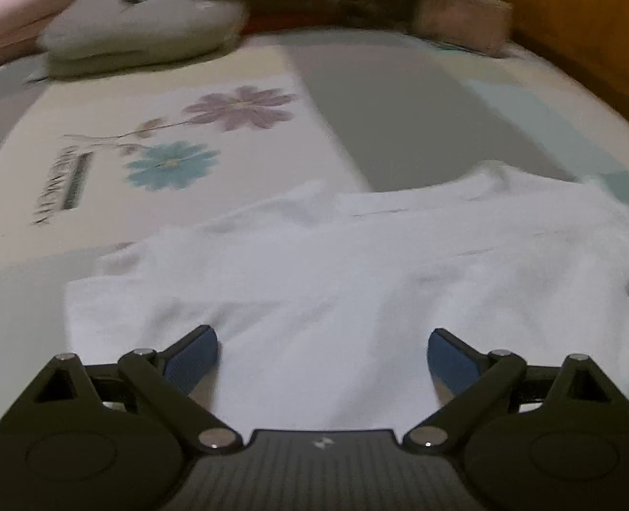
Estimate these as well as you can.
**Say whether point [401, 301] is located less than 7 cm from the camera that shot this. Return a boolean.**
False

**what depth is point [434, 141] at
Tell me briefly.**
30.7 cm.

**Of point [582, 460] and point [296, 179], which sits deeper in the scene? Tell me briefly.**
Looks like point [296, 179].

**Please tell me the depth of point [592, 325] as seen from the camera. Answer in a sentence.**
It's 16.4 cm away.

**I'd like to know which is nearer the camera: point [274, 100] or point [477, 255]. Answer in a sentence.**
Point [477, 255] is closest.

